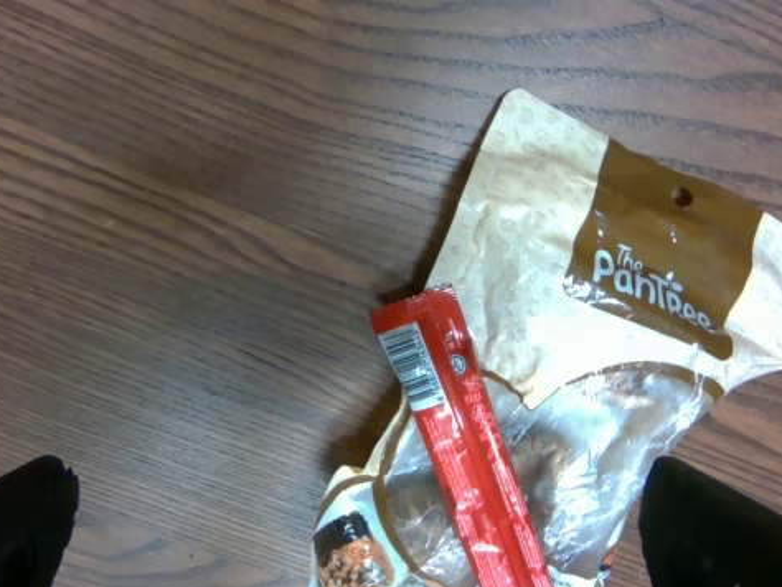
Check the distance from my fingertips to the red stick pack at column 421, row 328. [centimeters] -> 11.2 centimeters
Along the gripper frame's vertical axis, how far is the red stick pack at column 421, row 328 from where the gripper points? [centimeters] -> Down 2.7 centimeters
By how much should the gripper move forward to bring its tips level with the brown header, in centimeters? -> 11.2 centimeters
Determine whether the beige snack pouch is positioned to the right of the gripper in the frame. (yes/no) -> Yes
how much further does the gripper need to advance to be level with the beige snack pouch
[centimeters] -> 10.3 centimeters
